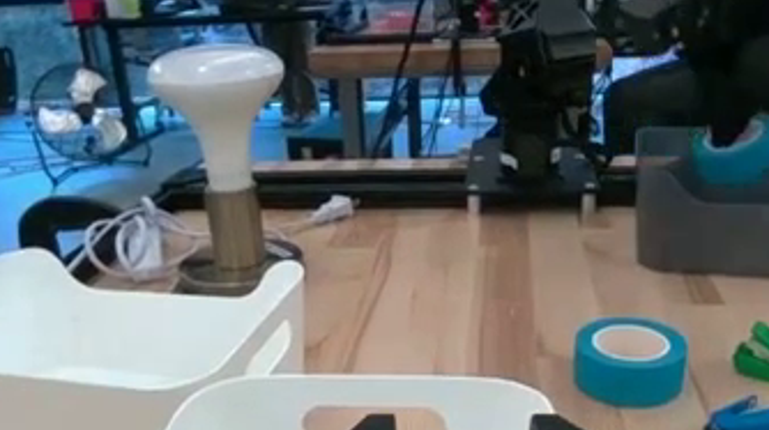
which way should the roll seen at <632, 346> move sideways to be horizontally centered in the image? one word please.
Answer:
left
Looking at the gripper camera image, is the roll seen at <632, 346> wider than 130 millimeters? (Y/N)
Answer:
N.
